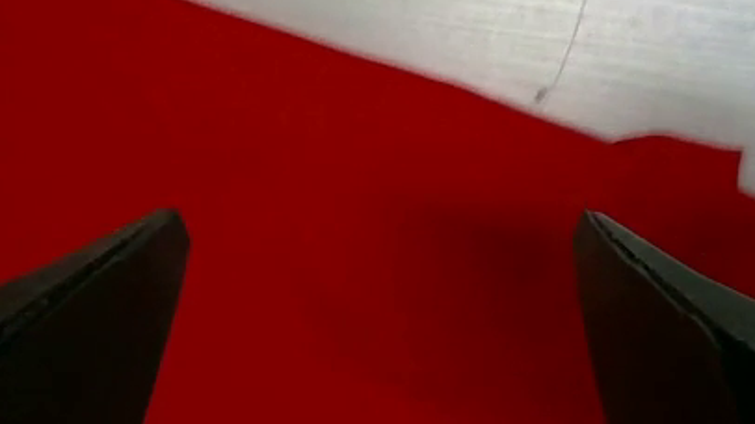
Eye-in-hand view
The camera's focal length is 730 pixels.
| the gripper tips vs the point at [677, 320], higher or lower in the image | higher |
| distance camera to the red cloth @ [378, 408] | 28 cm |
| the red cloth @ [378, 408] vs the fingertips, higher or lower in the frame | lower |
